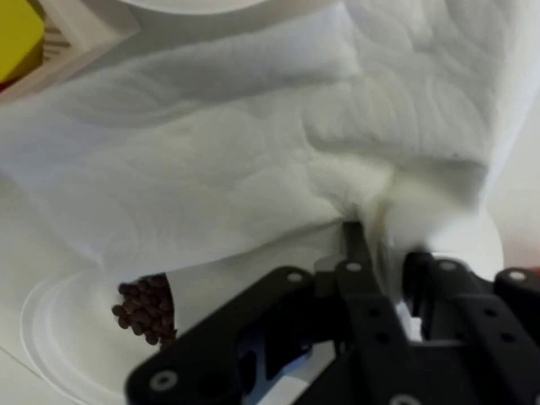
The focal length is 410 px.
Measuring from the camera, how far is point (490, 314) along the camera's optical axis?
3.68 inches

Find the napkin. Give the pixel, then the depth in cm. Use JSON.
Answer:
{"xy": [218, 152], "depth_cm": 17.3}

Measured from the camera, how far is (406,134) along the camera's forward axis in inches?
6.09

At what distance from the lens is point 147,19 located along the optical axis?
0.206 m

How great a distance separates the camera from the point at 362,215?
162 millimetres

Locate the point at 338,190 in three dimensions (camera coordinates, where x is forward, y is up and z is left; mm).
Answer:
(165, 5, -28)

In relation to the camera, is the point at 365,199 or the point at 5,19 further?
the point at 5,19

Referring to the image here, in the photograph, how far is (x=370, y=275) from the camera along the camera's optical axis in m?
0.121

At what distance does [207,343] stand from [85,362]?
0.828 ft

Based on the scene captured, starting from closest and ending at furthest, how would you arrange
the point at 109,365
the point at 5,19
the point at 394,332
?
the point at 394,332
the point at 5,19
the point at 109,365

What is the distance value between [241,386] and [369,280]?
0.049 m

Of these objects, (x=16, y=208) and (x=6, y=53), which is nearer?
(x=6, y=53)

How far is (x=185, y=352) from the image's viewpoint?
0.091 meters

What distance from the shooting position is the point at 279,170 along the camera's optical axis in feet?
0.561

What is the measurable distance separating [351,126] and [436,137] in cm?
3.2

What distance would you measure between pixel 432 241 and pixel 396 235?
0.013m

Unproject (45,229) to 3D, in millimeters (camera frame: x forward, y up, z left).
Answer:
(297, -19, 154)

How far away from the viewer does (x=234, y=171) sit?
17.4cm
